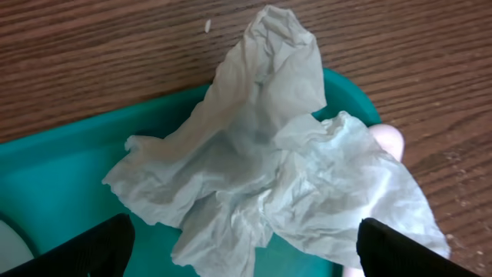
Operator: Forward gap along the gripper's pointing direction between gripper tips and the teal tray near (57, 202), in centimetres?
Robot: Something like 3.3 cm.
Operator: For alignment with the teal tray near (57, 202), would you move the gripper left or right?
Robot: Left, no doubt.
